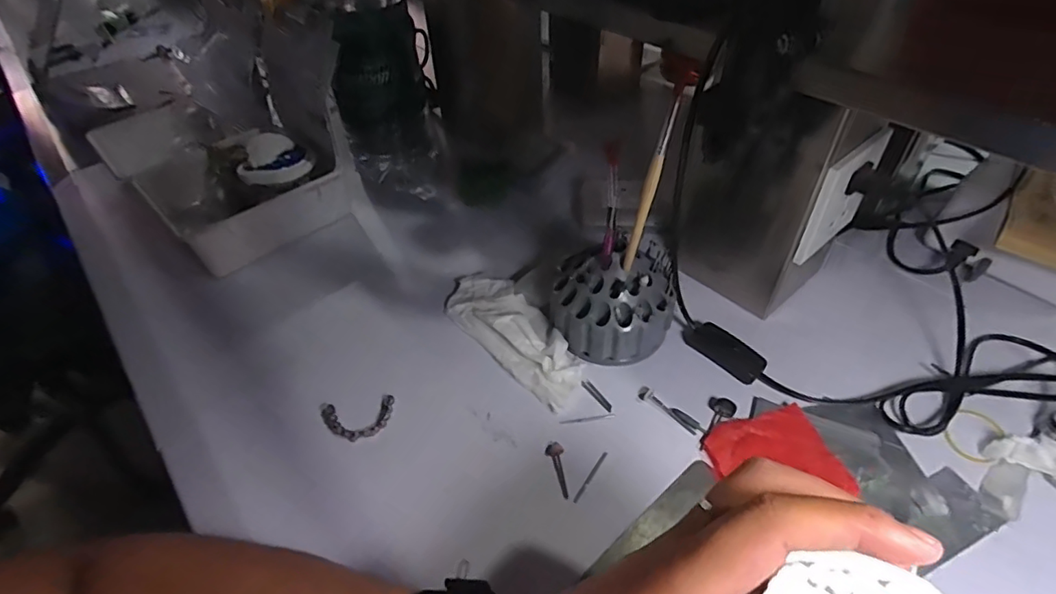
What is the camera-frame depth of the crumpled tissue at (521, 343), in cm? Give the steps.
Opposite edges: (458, 278), (577, 389)
Physical span parallel to the image plane ≈ 14.3 cm
Apparent span = √((577 − 458)² + (389 − 278)²) = 163 px
Focal length ≈ 530 px
Depth = focal length × physical span ÷ apparent span = 530 × 14.3 ÷ 163 = 46.5 cm
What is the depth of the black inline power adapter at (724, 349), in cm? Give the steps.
Opposite edges: (689, 325), (760, 375)
Physical span parallel to the image plane ≈ 7.2 cm
Apparent span = √((760 − 689)² + (375 − 325)²) = 87 px
Depth = focal length × physical span ÷ apparent span = 530 × 7.2 ÷ 87 = 43.9 cm
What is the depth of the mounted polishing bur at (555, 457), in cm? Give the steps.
Opposite edges: (546, 445), (569, 498)
Physical span parallel to the image plane ≈ 4.0 cm
Apparent span = √((569 − 546)² + (498 − 445)²) = 58 px
Depth = focal length × physical span ÷ apparent span = 530 × 4.0 ÷ 58 = 36.6 cm
